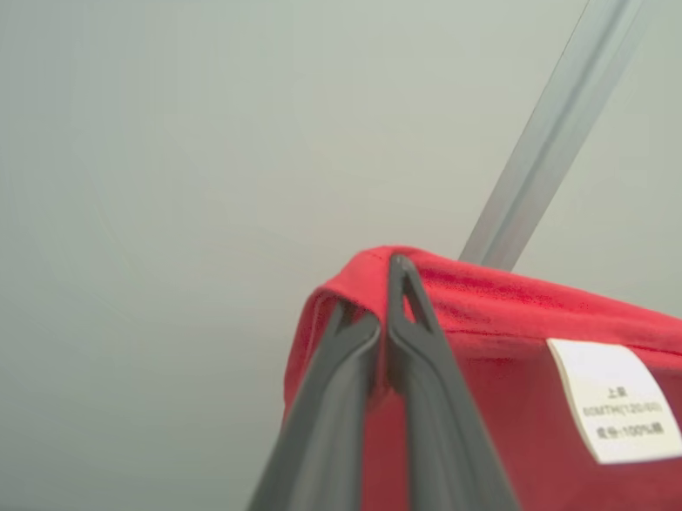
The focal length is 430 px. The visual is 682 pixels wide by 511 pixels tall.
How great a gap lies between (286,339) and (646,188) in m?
0.447

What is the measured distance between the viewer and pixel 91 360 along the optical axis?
46.6cm

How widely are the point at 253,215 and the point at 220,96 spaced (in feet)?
0.369

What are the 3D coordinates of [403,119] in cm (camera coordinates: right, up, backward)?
(6.1, 13.0, -39.7)

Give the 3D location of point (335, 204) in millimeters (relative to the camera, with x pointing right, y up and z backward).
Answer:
(-4, 52, -421)

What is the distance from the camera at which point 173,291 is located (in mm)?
443

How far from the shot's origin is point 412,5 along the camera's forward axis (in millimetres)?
361

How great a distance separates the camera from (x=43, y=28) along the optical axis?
0.348 meters

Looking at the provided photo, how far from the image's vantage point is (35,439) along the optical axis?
0.497 metres

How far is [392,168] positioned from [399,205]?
3.8cm

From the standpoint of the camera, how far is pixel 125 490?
1.739 feet

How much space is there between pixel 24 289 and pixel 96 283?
0.071m

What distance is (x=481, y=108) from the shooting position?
403mm

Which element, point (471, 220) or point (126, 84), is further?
point (471, 220)

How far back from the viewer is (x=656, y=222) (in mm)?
479

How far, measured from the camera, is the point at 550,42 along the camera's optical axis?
0.386m

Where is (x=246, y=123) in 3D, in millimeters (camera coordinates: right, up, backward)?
(-85, 121, -388)

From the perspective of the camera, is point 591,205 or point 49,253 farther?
point 591,205

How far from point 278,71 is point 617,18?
0.334m

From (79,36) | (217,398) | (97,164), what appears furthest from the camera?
(217,398)

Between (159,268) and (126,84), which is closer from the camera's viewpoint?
(126,84)

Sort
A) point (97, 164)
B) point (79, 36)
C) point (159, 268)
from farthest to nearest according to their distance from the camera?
point (159, 268) → point (97, 164) → point (79, 36)

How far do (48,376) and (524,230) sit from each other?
54.8cm
